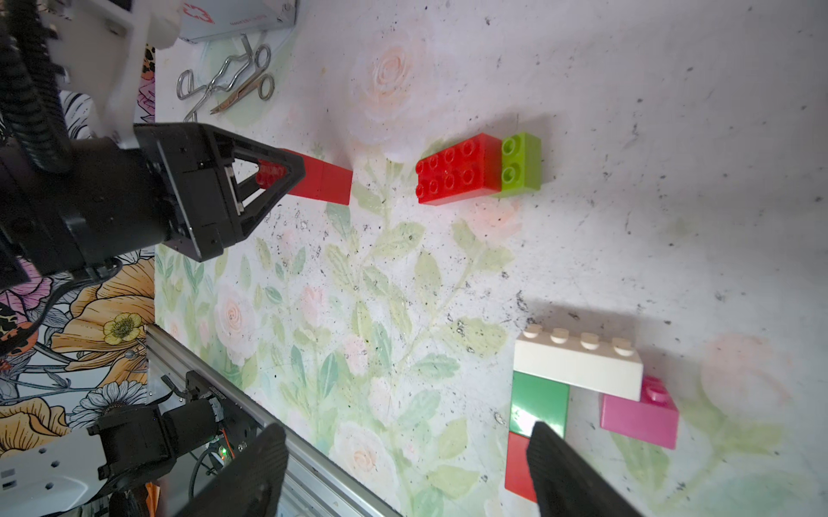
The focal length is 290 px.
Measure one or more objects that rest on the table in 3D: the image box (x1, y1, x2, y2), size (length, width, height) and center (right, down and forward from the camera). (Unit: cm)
- green toy brick: [494, 132, 542, 197], [3.2, 2.3, 3.2], [6.9, -5.4, 19.4] cm

